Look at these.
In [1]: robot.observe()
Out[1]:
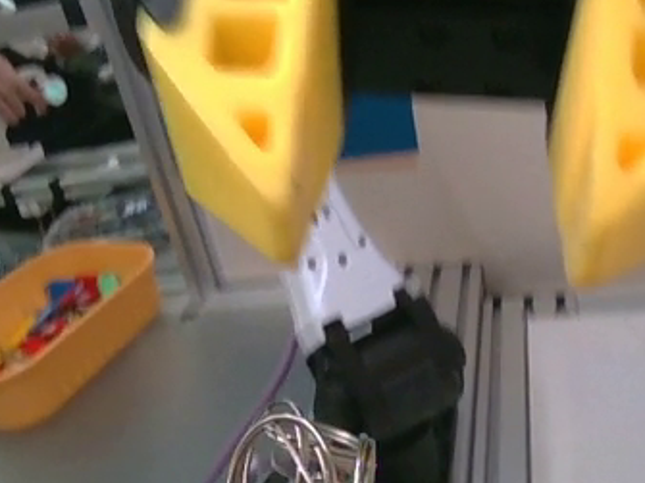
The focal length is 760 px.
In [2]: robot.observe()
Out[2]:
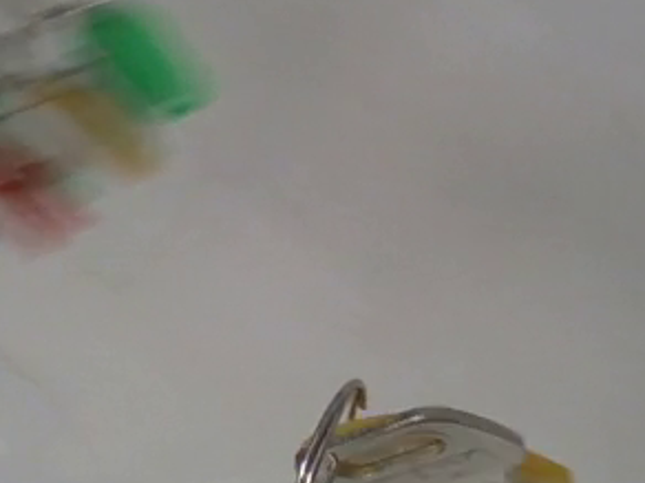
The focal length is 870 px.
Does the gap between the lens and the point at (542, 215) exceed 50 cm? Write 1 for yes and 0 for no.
0

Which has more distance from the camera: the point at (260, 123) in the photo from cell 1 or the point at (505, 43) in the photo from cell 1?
the point at (505, 43) in the photo from cell 1

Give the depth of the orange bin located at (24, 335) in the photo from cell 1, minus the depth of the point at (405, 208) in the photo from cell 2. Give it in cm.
46.7 cm

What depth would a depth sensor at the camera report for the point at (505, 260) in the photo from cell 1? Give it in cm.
75.5 cm

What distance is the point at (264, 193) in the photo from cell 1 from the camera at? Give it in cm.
10.1 cm

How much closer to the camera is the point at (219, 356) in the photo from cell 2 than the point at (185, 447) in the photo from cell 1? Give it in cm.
27.5 cm

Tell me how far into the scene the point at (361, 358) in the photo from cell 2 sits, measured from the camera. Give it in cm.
30.6 cm

